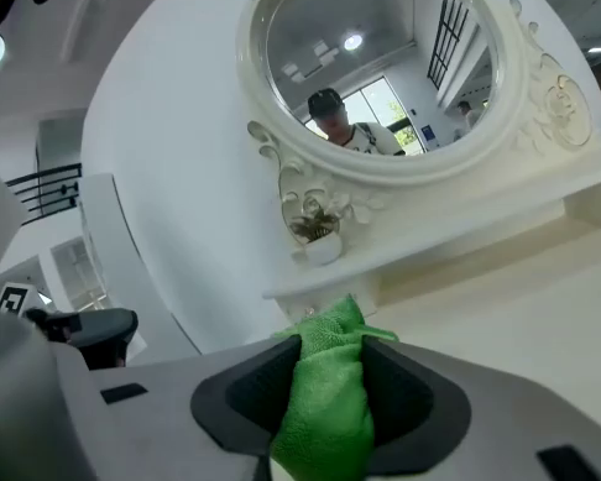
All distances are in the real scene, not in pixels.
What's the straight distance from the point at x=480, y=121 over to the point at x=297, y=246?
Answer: 42.7 cm.
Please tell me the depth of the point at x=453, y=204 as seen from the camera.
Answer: 24.5 cm.
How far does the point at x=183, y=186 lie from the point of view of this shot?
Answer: 60.8 cm.
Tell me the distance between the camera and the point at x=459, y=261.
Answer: 24.4 cm.
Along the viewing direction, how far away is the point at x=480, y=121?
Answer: 18.3 cm.
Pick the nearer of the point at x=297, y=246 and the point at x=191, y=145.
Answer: The point at x=297, y=246.
